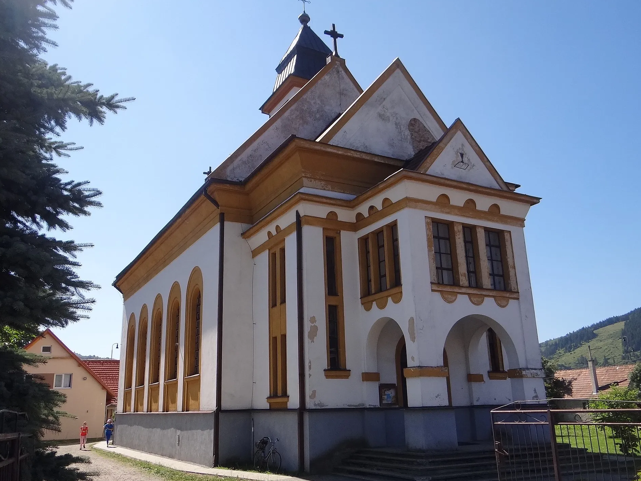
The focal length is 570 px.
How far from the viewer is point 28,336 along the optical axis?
321 inches

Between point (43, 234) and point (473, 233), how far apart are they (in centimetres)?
1126

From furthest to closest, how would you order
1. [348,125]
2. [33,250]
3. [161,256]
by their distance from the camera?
1. [161,256]
2. [348,125]
3. [33,250]

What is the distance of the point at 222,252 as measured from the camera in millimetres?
18311

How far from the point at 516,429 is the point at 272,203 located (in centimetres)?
950

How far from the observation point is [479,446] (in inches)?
527

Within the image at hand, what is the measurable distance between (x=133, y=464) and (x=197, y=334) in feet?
15.9

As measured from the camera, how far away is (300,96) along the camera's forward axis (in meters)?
20.1

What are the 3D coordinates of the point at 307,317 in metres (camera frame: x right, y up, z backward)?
(-0.34, -2.04, -15.03)

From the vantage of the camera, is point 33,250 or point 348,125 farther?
point 348,125

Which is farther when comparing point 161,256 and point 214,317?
point 161,256

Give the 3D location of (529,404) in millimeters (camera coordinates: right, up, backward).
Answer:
(5370, -4223, -14597)

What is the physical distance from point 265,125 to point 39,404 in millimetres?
14570

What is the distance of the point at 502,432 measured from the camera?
14.8 meters

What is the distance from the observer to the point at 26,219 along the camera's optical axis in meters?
7.73

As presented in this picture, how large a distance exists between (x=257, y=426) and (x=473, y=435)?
6.16 metres

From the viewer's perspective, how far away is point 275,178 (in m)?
17.5

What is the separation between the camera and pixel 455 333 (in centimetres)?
1658

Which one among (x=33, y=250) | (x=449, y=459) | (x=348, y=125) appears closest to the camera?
(x=33, y=250)

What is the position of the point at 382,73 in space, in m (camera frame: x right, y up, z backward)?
(2.04, 5.46, -18.56)

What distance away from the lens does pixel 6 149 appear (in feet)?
22.5

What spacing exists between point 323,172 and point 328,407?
6616mm

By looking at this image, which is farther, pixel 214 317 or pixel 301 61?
pixel 301 61
